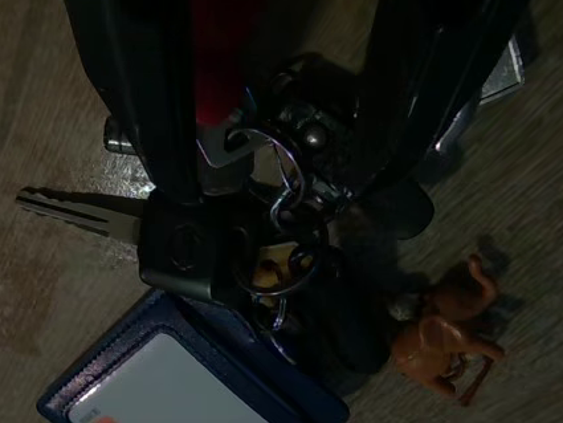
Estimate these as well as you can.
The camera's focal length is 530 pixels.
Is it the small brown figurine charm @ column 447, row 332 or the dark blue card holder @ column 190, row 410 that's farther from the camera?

the dark blue card holder

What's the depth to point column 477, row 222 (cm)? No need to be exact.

13 cm

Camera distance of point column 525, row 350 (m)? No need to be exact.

0.15 m

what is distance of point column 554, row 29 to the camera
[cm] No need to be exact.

11 cm

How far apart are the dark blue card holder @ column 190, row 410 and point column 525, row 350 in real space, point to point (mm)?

102 mm

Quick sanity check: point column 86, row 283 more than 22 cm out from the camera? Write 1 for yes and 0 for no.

0

